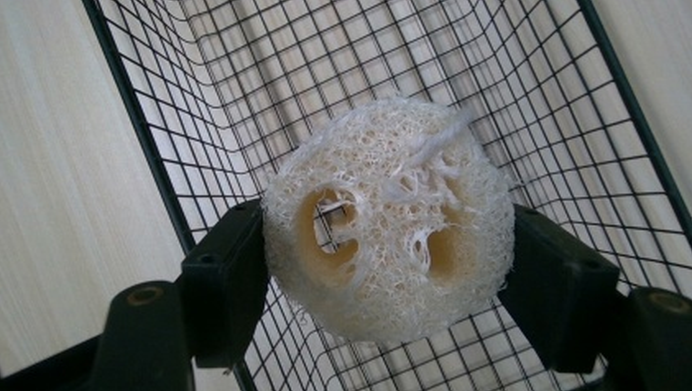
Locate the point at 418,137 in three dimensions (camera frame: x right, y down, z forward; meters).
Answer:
(0.014, -0.011, 0.070)

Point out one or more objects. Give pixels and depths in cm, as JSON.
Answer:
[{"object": "pale loofah sponge", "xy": [388, 220], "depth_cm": 7.3}]

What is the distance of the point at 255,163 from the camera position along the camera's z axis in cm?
19.5

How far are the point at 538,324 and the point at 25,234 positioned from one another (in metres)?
0.261

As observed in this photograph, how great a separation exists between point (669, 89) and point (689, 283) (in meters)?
0.097

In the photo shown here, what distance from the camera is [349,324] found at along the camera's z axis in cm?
7.7

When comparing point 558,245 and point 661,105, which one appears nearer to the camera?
point 558,245

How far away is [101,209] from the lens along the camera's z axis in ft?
0.662

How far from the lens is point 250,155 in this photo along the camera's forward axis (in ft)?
0.642

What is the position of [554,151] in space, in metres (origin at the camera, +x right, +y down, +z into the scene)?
(0.107, -0.022, 0.183)

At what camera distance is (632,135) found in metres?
0.180

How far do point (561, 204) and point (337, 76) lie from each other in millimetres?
134

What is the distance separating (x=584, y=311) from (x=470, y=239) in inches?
0.90

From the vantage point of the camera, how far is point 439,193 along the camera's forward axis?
2.84 inches

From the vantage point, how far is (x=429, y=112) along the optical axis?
0.231 feet

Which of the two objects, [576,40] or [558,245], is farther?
[576,40]

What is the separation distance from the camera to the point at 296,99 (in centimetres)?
19.2

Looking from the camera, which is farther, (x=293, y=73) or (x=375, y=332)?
(x=293, y=73)
